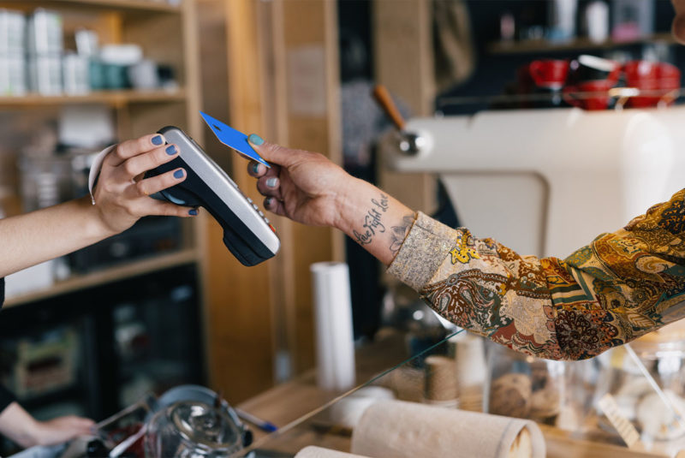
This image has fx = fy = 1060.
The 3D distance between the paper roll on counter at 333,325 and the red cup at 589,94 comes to 0.7 meters.
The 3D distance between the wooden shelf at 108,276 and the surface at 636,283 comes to 2.1 meters.
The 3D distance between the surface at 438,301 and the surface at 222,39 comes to 2.6 meters.
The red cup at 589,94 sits 2.2 meters from the camera.
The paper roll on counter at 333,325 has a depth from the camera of 2.2 meters.
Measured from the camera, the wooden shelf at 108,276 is 3.4 meters away.
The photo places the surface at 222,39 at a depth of 4.1 meters.
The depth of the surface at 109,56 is 3.6 meters.
